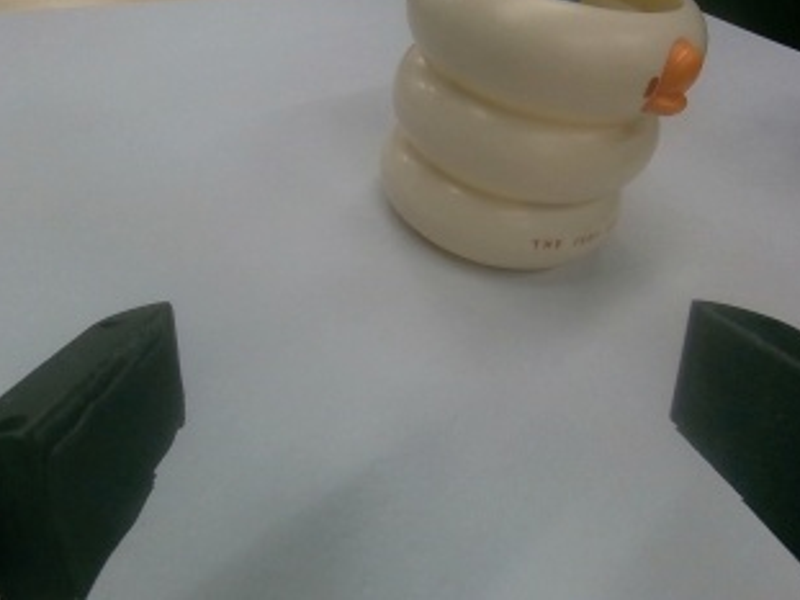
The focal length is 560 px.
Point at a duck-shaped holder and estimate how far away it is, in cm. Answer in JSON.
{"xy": [541, 78], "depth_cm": 16.3}
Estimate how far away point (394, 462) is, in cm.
15.8
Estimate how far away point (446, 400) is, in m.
0.18
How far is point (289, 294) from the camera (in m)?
0.20
